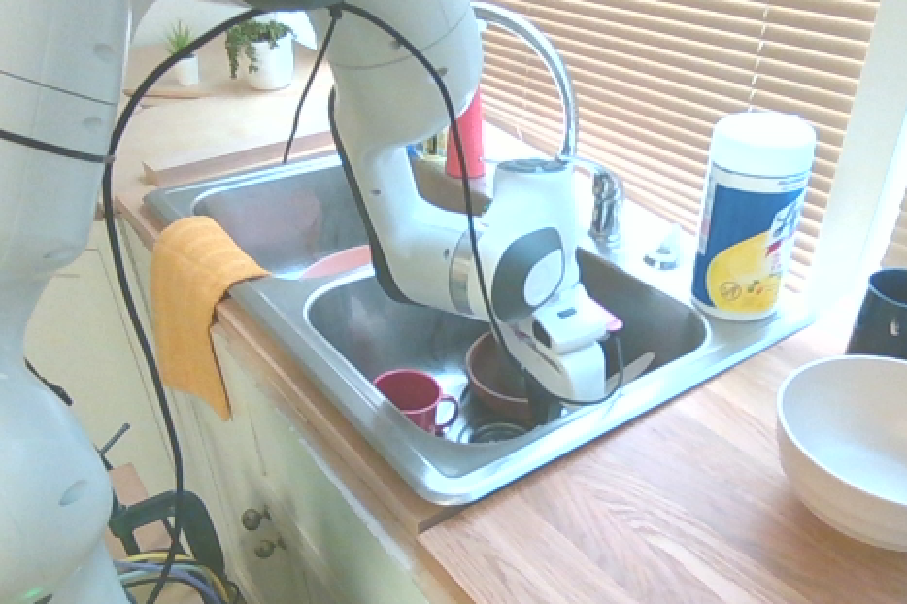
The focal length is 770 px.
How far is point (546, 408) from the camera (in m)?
0.903
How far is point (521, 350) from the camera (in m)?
0.891
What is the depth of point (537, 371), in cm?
87.1
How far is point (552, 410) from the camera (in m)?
0.909
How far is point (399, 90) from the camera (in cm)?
51.6
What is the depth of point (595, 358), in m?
0.791
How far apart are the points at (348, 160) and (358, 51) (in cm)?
15.1
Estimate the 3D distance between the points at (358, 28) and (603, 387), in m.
0.446
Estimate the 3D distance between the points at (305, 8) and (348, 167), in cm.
27.0
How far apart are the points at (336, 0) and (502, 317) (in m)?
0.353
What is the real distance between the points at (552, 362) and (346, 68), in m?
0.400
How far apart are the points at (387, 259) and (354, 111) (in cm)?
18.9
